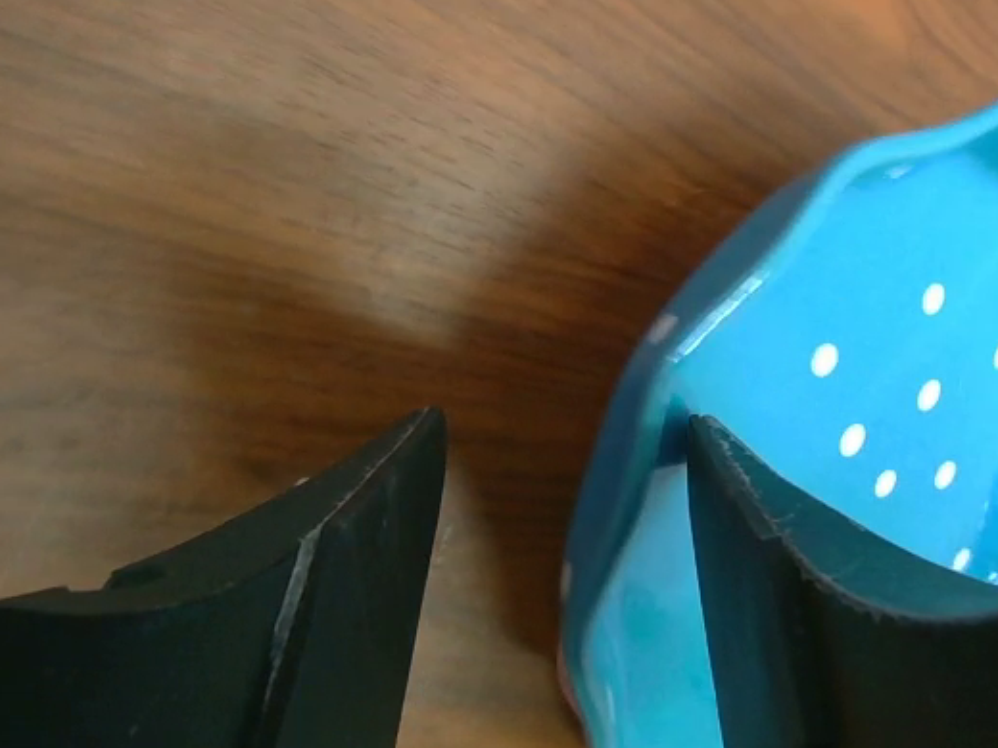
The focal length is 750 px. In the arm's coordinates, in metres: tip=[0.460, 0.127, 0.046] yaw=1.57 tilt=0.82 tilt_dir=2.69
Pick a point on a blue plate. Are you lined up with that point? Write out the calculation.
Blue plate: at (920, 330)
Spot straight below the gripper: (564, 430)
Offset right in the image ≈ 0.093 m
Offset up in the image ≈ 0.015 m
Image right, in the arm's axes = (cos(yaw), sin(yaw)) = (cos(1.57), sin(1.57)) = (0.001, 1.000)
Image up, in the arm's axes = (-sin(yaw), cos(yaw)) = (-1.000, 0.001)
Move = offset right × image right + offset up × image up = 0.093 × (0.001, 1.000) + 0.015 × (-1.000, 0.001) = (-0.015, 0.093) m
Goal = tip + move = (0.460, 0.127) + (-0.015, 0.093) = (0.445, 0.220) m
Distance to move = √((-0.015)² + 0.093²) = 0.094 m
Lined up (within 0.02 m)? 0.094 ≥ 0.02, so no
